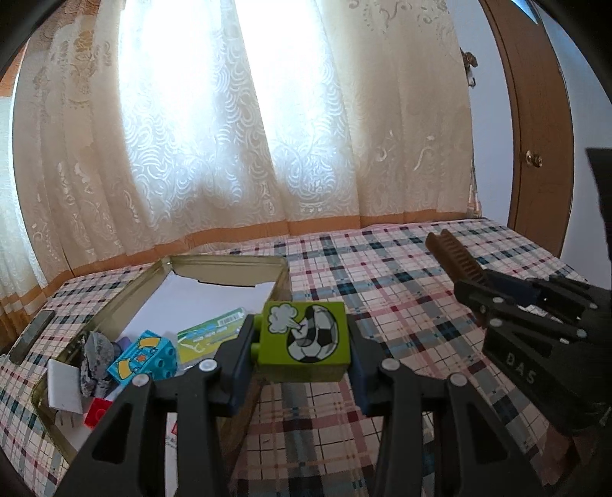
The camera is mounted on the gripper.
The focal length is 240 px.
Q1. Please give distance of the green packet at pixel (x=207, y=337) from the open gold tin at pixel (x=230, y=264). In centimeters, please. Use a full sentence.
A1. A string stretched from the green packet at pixel (x=207, y=337) to the open gold tin at pixel (x=230, y=264) would measure 12.1 cm.

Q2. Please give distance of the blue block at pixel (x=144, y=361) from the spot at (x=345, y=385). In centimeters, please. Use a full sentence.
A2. A string stretched from the blue block at pixel (x=144, y=361) to the spot at (x=345, y=385) would measure 17.1 cm.

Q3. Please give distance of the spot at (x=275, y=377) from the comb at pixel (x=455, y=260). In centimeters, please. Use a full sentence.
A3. A string stretched from the spot at (x=275, y=377) to the comb at pixel (x=455, y=260) would measure 15.4 cm.

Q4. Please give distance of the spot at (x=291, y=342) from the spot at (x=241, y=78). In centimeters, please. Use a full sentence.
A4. A string stretched from the spot at (x=291, y=342) to the spot at (x=241, y=78) would measure 39.5 cm.

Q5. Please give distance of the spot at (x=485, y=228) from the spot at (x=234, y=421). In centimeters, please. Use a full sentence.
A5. A string stretched from the spot at (x=485, y=228) to the spot at (x=234, y=421) would measure 59.8 cm.

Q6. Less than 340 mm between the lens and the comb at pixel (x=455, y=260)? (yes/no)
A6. Yes.

